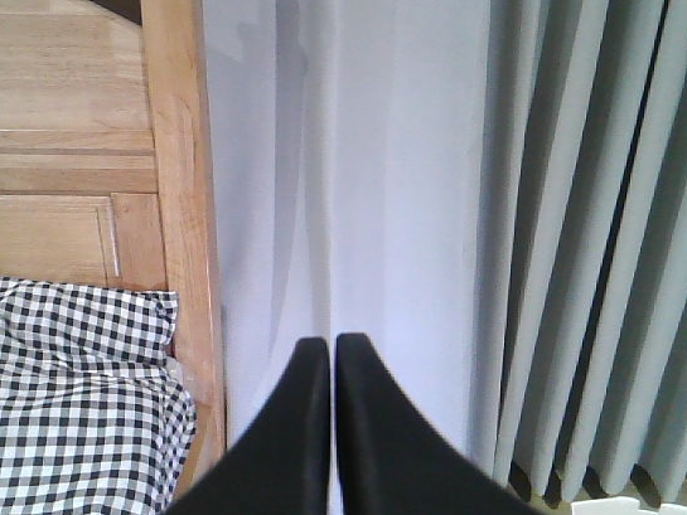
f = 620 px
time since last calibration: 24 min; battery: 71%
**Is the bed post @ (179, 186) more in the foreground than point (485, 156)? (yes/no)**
yes

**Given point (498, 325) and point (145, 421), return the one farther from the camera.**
point (498, 325)

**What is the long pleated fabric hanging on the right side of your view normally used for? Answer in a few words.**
Covering a window

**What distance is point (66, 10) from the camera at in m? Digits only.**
0.730

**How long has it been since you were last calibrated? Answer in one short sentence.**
I was last calibrated 24 minutes ago.

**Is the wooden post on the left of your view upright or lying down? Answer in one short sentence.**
The wooden post is standing upright.

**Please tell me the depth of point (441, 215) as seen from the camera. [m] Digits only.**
0.944

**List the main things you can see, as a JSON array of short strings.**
["wooden panel", "wooden post", "black and white checked fabric", "white wall", "pale grey-green curtain", "dark gripper fingers"]

